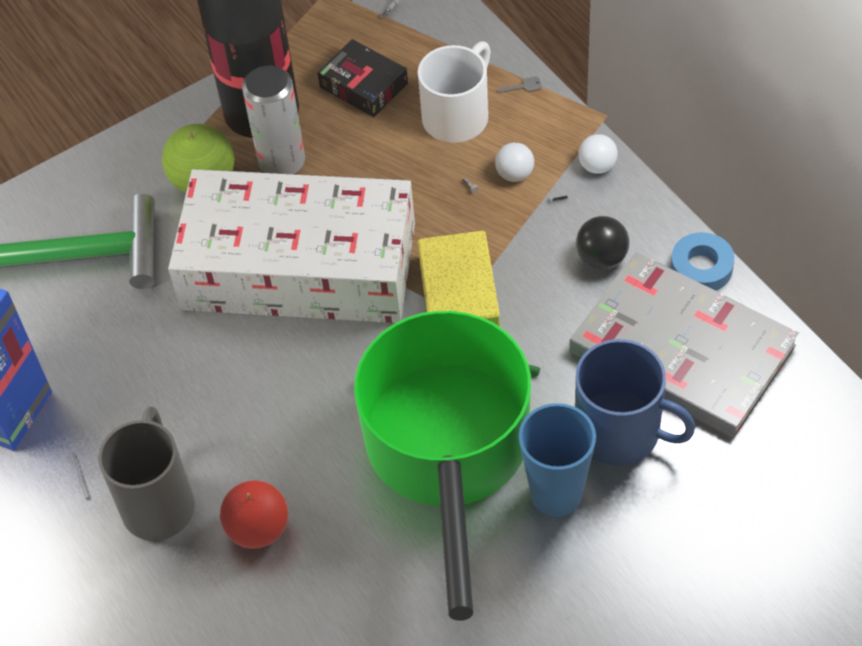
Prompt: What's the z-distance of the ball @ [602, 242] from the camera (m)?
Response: 1.81 metres or so.

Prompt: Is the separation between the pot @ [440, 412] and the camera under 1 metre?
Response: no

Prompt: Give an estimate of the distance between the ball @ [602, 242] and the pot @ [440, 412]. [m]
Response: That's roughly 0.25 metres.

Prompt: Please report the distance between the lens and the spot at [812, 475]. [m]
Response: That's 1.70 metres.

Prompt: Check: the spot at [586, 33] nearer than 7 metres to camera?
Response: yes

